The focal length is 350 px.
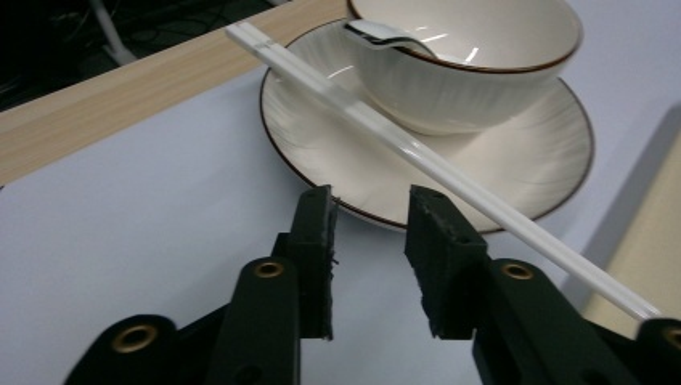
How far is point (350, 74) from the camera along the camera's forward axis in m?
0.239

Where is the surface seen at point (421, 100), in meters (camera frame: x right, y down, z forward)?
(0.037, -0.042, 0.157)

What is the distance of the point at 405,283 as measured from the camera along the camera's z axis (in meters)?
0.162

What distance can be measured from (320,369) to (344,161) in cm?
10.5

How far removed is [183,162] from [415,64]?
0.444 feet

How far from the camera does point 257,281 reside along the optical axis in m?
0.065

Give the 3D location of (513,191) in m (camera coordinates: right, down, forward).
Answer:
(0.092, 0.000, 0.183)

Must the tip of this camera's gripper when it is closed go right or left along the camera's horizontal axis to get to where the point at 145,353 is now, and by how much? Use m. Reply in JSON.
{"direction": "left", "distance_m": 0.040}

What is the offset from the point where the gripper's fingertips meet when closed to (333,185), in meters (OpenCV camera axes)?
(-0.014, -0.010, 0.069)

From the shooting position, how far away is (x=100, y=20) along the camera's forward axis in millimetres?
1197

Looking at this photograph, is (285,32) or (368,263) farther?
(285,32)

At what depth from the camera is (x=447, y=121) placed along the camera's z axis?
16.7cm

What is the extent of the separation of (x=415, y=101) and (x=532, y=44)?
0.085 meters

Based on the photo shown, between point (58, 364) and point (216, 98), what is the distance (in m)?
0.163

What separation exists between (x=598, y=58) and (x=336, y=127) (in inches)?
9.88

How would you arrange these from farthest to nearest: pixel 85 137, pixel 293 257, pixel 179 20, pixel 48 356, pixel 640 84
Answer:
pixel 179 20
pixel 640 84
pixel 85 137
pixel 48 356
pixel 293 257

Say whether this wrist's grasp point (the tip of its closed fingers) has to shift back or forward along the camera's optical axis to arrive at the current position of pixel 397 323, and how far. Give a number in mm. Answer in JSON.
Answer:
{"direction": "forward", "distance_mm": 39}

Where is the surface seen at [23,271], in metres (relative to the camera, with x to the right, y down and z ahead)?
(-0.142, 0.036, 0.155)

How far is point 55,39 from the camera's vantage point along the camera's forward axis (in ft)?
3.530

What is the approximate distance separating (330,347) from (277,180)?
0.092 m

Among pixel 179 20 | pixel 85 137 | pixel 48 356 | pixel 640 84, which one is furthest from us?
pixel 179 20

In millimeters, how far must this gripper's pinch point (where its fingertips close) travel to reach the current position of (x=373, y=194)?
67

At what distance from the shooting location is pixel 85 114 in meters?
0.244

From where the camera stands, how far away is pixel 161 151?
201 mm

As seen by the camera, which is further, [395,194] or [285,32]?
[285,32]

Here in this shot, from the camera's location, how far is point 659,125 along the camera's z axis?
0.243m
